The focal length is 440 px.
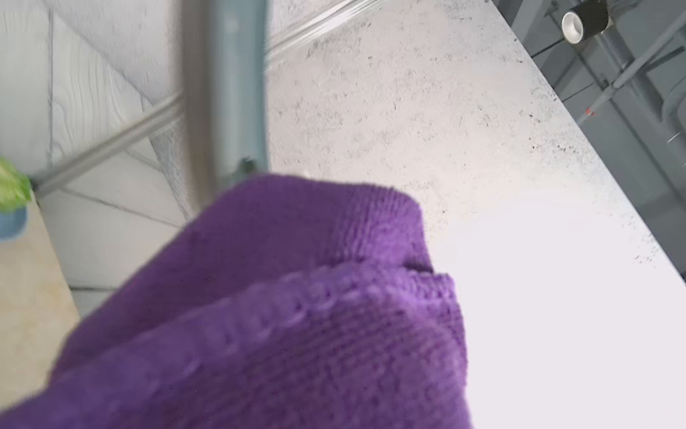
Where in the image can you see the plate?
(233, 6)

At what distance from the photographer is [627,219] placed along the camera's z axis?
0.751 m

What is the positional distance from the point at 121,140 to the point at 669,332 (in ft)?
3.301

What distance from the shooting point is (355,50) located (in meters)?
0.836

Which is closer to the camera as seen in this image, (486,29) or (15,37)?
(15,37)

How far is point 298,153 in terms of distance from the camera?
823mm

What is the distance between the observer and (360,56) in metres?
0.833

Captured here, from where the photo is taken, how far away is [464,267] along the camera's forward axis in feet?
2.516

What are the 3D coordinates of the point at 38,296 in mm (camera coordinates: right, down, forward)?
(-460, 116, 661)

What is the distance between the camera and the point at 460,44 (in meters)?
0.814

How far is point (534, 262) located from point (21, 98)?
87.3 centimetres

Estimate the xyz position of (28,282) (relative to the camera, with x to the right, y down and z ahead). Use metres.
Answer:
(-0.472, 0.096, 0.657)

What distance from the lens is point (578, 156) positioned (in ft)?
2.529

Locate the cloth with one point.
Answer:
[246,381]

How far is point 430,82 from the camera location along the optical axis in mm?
811

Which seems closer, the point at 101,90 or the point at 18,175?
the point at 18,175

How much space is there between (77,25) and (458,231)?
679 millimetres

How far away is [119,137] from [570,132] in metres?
0.828
